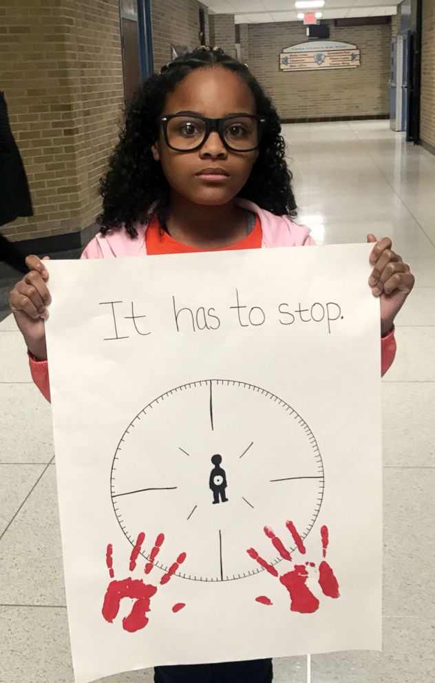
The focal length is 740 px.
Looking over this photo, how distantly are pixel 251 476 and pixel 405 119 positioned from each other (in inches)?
664

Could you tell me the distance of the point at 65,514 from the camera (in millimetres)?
1190

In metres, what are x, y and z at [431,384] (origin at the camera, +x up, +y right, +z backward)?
(-0.20, 1.00, -3.46)

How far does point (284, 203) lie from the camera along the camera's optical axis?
1.50 metres

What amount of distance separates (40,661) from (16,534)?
1.92ft

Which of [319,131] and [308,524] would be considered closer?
[308,524]

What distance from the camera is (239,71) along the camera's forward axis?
4.27ft

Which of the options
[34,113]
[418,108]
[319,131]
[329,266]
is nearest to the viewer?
[329,266]

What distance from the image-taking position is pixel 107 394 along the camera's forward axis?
1190 millimetres

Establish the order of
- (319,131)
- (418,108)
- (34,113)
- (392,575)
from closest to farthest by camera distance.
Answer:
(392,575)
(34,113)
(418,108)
(319,131)

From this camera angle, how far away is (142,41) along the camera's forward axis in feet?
37.4

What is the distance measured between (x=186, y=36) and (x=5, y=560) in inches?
592

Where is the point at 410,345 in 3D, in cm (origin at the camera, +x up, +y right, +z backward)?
(-2, 103, -396)

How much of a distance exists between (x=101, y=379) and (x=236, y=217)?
43 centimetres

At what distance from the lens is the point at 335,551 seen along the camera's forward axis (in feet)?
4.01

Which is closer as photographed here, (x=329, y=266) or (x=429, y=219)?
(x=329, y=266)

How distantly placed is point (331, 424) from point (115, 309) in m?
0.39

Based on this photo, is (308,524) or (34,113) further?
(34,113)

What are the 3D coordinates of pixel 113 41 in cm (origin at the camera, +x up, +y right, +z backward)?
(336, -116, -832)

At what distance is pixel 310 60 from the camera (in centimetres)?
2466

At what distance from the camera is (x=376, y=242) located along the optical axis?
1.19 meters

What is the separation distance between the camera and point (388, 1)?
754 inches

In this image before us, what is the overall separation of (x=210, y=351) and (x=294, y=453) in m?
0.22
